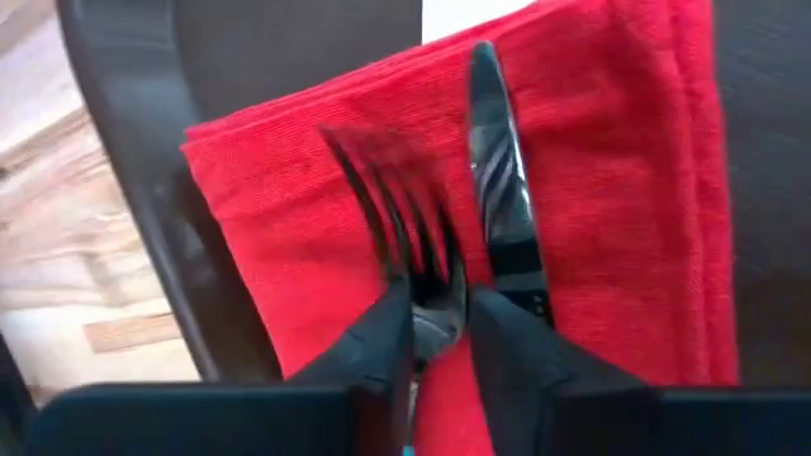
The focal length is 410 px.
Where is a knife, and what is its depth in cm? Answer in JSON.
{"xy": [497, 162], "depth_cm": 8.6}
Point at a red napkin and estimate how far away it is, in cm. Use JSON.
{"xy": [606, 61], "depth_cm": 7.5}
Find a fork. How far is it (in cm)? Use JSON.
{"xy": [437, 284], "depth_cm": 10.0}
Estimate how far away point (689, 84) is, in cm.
7.3
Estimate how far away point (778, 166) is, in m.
0.083
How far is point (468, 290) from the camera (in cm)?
10.3
